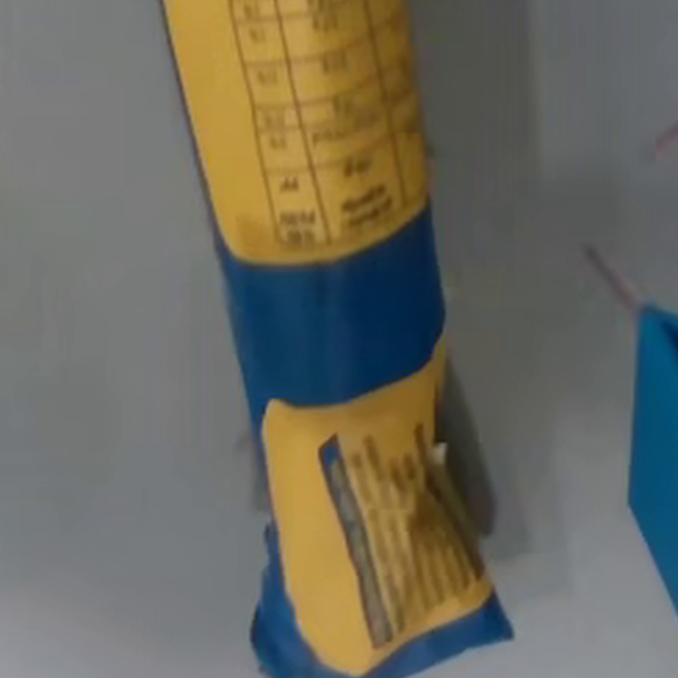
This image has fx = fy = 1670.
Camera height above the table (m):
0.25
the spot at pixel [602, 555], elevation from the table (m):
0.00
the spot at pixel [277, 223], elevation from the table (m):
0.03
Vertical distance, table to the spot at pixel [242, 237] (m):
0.03
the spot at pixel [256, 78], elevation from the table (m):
0.03
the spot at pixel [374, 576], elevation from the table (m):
0.03
